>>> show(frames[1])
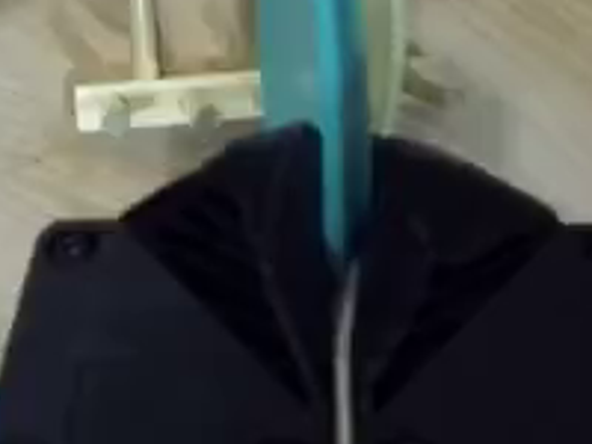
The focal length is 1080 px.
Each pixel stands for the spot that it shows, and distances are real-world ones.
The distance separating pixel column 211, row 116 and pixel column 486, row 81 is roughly 4 in.
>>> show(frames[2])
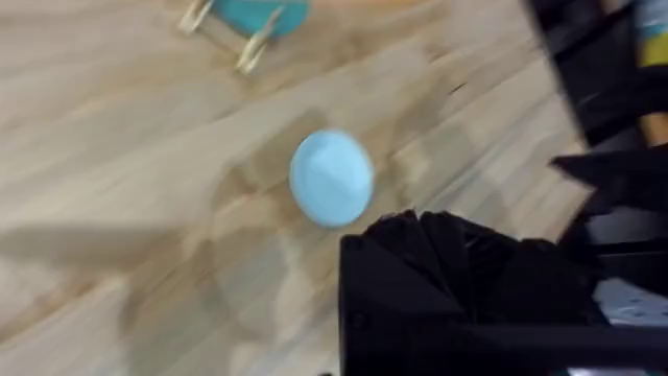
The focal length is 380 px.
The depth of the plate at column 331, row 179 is 18 in.
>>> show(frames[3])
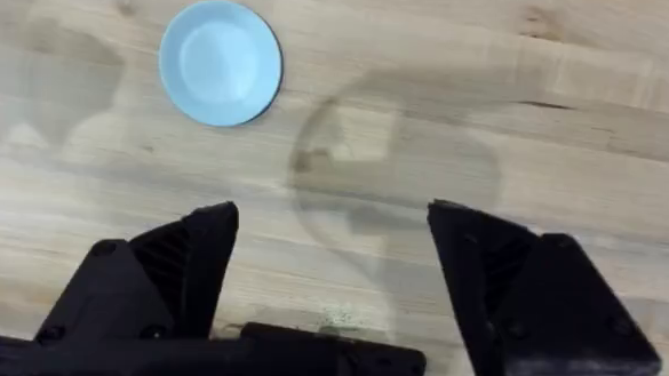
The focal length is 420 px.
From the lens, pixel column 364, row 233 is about 17 in away.
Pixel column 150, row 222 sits 17 in from the camera.
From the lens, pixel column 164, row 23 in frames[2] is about 15 in away.
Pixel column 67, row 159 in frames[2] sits 13 in from the camera.
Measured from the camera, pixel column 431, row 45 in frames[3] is 15 in away.
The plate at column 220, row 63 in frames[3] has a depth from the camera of 15 in.
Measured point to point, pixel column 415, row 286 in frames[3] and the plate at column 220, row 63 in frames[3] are 12 in apart.
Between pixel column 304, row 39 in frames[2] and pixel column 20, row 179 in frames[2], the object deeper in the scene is pixel column 304, row 39 in frames[2].
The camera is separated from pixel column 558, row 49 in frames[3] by 15 in.
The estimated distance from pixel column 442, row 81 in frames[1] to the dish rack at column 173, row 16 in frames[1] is 4 in.
